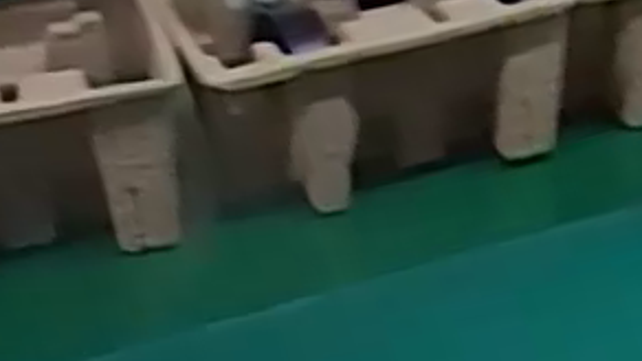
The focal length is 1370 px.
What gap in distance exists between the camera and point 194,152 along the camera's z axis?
78.9 cm

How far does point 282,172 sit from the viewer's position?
80.3cm

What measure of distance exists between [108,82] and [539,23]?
0.801ft

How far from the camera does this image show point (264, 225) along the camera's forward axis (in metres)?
0.812

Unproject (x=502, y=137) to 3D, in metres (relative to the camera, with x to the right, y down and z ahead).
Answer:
(0.110, -0.026, 0.828)

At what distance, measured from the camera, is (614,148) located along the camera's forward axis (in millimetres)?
853

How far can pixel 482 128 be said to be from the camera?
0.835 meters

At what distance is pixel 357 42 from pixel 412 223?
11.3 centimetres

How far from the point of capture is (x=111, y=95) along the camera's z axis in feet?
2.391

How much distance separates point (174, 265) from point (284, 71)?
13.0cm

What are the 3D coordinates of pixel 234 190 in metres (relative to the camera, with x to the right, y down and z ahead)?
(-0.050, 0.006, 0.813)

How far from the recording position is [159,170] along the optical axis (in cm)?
75.9

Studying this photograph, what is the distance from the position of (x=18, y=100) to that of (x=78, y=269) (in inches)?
4.40

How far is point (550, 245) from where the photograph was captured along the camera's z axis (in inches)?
29.91

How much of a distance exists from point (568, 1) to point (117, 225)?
0.287 meters

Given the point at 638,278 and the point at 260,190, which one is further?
the point at 260,190

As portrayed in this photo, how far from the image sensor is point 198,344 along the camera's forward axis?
69.3cm

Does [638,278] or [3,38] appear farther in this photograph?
[3,38]

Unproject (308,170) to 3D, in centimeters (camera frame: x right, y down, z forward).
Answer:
(-0.7, -0.6, 80.6)
